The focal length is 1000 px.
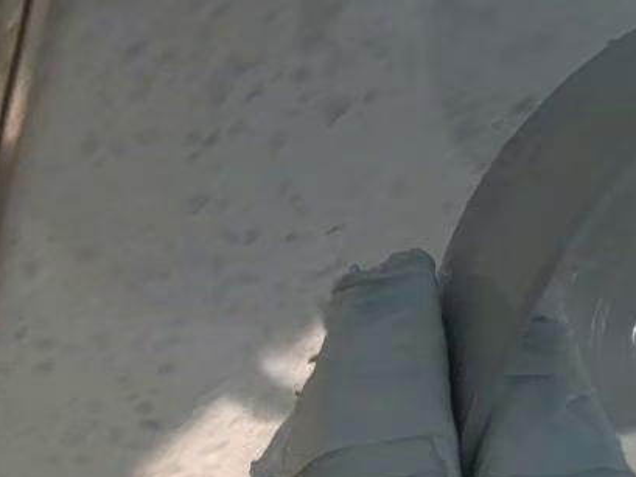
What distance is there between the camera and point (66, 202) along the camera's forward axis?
0.568 feet

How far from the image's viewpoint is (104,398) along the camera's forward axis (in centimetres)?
19.1

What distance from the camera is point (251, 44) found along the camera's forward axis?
0.176m

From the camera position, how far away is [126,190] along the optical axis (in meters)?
0.177

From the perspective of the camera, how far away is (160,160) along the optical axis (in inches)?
6.99

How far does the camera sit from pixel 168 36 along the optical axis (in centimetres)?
17.0
